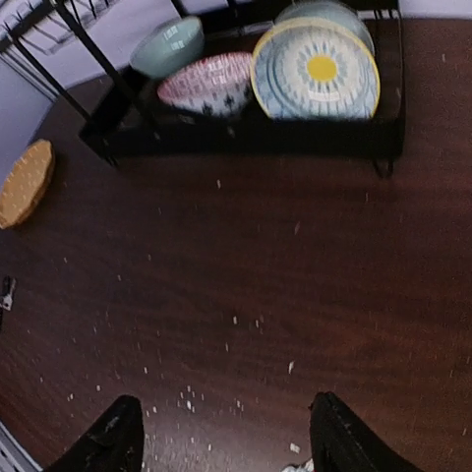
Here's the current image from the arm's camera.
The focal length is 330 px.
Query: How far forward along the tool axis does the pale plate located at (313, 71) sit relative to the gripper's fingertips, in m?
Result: Roughly 0.281 m ahead of the tips.
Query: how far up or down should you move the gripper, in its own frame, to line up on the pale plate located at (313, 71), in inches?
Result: Shift 4.6 in up.
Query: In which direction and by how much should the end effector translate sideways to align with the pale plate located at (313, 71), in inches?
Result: 3.6 in to the right or so.
